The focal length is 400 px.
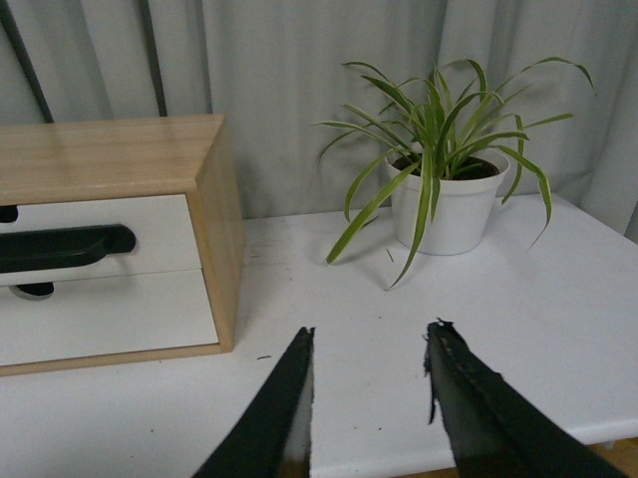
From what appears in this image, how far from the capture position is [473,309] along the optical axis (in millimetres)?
535

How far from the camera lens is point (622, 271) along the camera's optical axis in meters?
0.599

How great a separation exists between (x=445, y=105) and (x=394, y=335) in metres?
0.395

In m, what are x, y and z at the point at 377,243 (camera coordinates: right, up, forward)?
(0.100, 0.001, 0.686)

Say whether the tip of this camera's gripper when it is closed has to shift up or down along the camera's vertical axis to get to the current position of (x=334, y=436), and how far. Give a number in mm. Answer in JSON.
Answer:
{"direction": "down", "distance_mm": 164}

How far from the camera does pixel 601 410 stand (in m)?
0.396

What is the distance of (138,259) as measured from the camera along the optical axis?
391 mm

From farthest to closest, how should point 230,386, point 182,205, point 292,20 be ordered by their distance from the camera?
point 292,20 → point 230,386 → point 182,205

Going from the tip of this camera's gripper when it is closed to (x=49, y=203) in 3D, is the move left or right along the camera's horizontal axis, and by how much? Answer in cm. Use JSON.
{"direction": "left", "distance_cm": 25.1}

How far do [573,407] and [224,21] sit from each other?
654mm

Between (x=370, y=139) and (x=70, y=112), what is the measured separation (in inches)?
19.11

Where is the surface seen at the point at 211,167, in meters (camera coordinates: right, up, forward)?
(-0.122, 0.086, 0.450)

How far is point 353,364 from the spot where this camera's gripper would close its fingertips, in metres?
0.379

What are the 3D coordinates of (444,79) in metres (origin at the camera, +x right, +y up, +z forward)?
(0.201, 0.266, 0.636)

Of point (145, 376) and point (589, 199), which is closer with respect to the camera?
point (145, 376)

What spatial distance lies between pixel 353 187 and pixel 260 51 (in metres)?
0.253

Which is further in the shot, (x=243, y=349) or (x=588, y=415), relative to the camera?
(x=243, y=349)

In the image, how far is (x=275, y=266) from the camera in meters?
0.637

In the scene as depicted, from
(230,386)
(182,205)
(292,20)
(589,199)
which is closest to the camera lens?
(182,205)

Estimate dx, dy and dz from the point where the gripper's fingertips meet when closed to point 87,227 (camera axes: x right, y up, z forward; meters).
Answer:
(-0.224, 0.038, 0.267)

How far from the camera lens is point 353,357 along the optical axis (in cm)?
47.0

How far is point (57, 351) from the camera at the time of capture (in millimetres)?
440

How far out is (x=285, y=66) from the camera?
620mm

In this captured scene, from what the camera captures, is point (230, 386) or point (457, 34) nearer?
point (230, 386)

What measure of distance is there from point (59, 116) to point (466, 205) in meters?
0.633

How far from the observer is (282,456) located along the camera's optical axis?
0.064m

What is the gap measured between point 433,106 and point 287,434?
59.6 cm
